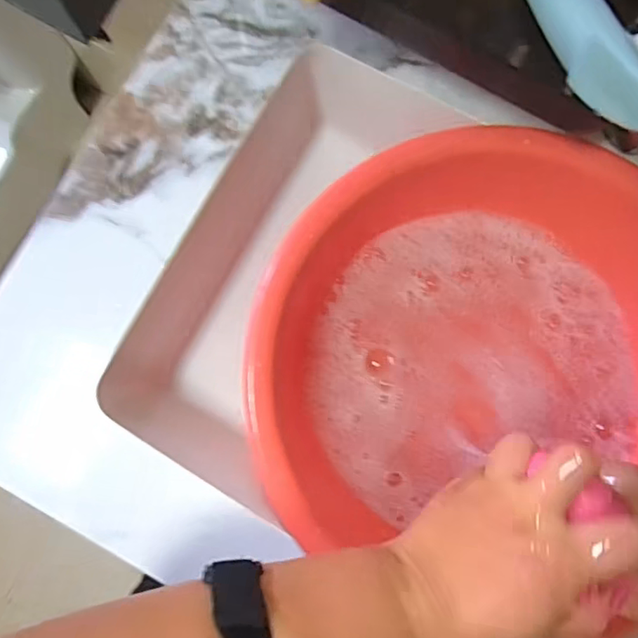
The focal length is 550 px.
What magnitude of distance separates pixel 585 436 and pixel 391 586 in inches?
11.22

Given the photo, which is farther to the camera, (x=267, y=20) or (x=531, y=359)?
(x=531, y=359)

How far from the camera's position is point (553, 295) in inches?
18.98

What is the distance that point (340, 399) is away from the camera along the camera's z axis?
0.468 meters

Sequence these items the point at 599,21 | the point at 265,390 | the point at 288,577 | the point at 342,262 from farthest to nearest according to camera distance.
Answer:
1. the point at 342,262
2. the point at 265,390
3. the point at 599,21
4. the point at 288,577

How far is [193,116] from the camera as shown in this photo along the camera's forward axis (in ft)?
1.308

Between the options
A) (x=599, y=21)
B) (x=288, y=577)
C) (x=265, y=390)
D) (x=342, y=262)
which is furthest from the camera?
(x=342, y=262)

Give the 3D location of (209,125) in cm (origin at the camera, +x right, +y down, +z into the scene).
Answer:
(-8.2, -14.5, 40.1)

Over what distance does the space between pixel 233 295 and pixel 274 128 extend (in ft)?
0.503

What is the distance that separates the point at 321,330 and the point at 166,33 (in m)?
0.261

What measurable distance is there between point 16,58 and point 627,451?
1067 millimetres

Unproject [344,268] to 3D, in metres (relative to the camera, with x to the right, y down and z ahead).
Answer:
(0.021, -0.045, 0.474)

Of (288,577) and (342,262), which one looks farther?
(342,262)

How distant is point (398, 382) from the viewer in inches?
18.69

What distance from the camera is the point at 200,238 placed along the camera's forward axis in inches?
18.98

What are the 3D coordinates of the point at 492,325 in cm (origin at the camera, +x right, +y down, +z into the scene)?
(14.9, 0.4, 47.9)

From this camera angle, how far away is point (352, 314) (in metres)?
0.472

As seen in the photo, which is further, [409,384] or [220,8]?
[409,384]

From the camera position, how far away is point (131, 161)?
1.291 feet

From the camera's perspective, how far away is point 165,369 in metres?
0.482

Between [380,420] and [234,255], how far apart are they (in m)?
0.199

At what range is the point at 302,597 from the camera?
246 millimetres

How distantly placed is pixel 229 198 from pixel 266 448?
23.0 centimetres
